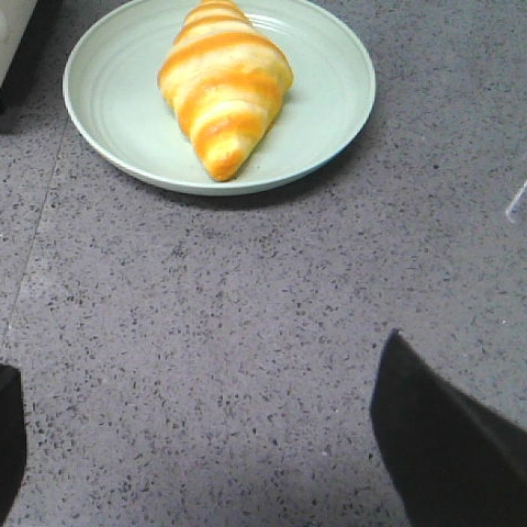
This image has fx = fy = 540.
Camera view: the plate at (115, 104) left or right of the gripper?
Left
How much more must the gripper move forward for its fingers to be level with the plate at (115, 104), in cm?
28 cm
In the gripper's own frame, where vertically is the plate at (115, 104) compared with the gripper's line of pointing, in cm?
3 cm up
